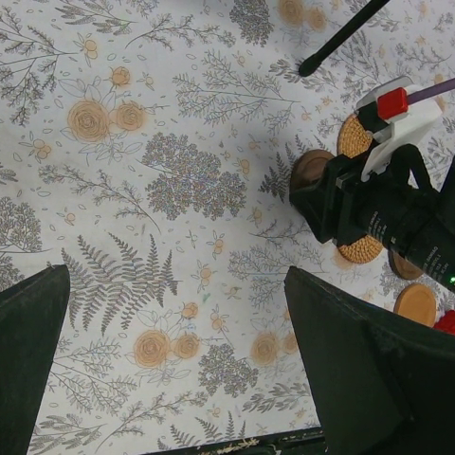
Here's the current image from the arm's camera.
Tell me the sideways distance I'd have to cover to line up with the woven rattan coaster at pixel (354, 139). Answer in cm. right 22.8 centimetres
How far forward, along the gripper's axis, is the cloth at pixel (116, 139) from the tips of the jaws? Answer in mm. 220 millimetres
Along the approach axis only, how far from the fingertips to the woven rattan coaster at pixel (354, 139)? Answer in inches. 12.8 inches
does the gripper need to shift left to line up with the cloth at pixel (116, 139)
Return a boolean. true
